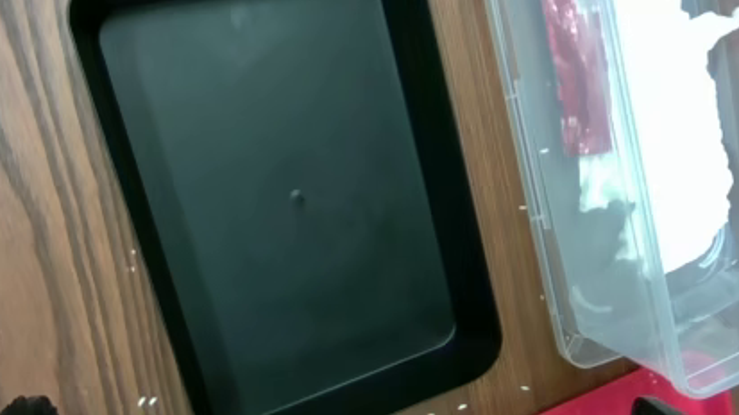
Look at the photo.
What distance separates the surface at [271, 195] from the camera? About 0.345 m.
How far away does the surface at [525, 68] sit from the point where this was shot? The camera is 0.397 m from the surface at [525, 68].
How far apart, point to point, are the surface at [88, 394] and the surface at [322, 226]? Just about 0.165 m.
Estimate how far from the lens the surface at [322, 226] is. It's about 0.357 m away.
the depth at the surface at [285, 93]? The surface at [285, 93] sits about 0.345 m away.
